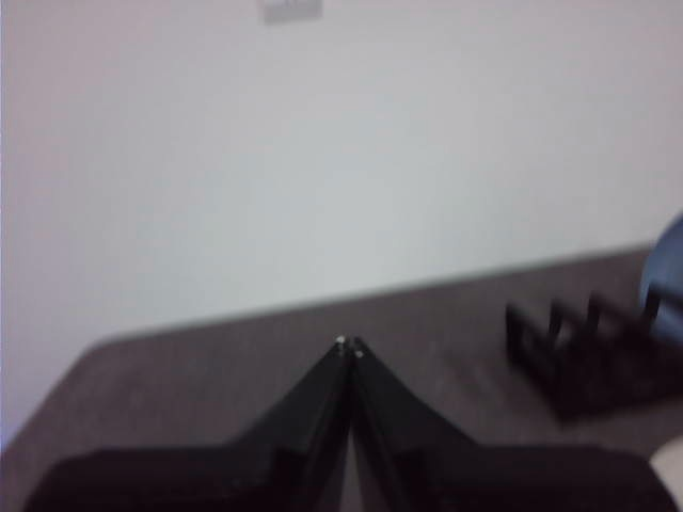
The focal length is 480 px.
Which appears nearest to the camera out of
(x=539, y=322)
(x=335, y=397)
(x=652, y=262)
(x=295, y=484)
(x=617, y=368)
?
(x=295, y=484)

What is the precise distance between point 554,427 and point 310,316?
40.9 cm

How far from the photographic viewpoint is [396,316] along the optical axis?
29.02 inches

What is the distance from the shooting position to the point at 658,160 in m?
0.85

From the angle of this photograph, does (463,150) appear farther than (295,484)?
Yes

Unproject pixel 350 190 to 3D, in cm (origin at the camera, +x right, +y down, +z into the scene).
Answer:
(0.2, -10.7, 78.1)

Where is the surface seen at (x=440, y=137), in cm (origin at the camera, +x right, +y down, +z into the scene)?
(14.5, -19.2, 77.8)

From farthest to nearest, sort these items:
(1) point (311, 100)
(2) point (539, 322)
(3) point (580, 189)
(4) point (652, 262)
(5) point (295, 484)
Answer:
(3) point (580, 189), (1) point (311, 100), (2) point (539, 322), (4) point (652, 262), (5) point (295, 484)

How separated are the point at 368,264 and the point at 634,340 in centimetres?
40.5

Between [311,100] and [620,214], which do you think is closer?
[311,100]

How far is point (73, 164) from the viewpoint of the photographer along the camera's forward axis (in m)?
0.71

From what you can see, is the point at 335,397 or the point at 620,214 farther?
the point at 620,214

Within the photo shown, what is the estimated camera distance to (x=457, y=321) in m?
0.70

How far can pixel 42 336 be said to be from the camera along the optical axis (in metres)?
0.77

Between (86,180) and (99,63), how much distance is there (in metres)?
0.17

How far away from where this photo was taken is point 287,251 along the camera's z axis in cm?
79.5

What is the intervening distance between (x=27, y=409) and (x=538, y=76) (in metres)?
0.99

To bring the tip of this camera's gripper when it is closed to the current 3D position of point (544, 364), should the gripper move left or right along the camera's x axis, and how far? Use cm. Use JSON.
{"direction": "right", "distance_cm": 20.3}

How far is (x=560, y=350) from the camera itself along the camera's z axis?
1.506 feet

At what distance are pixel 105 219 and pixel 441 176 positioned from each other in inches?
20.89

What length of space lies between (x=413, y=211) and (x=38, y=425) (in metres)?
0.60

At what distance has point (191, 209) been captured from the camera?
75.5 centimetres

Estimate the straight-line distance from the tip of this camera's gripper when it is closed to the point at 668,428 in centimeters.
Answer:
44.9

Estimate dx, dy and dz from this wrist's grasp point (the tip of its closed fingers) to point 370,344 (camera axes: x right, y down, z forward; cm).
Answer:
(3.0, 9.4, 53.7)

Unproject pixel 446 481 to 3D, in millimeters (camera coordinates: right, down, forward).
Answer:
(11, 24, 53)

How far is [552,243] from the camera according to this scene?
0.88 m

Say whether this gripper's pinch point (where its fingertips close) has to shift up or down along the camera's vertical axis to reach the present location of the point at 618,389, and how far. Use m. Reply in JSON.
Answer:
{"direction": "down", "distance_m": 0.102}
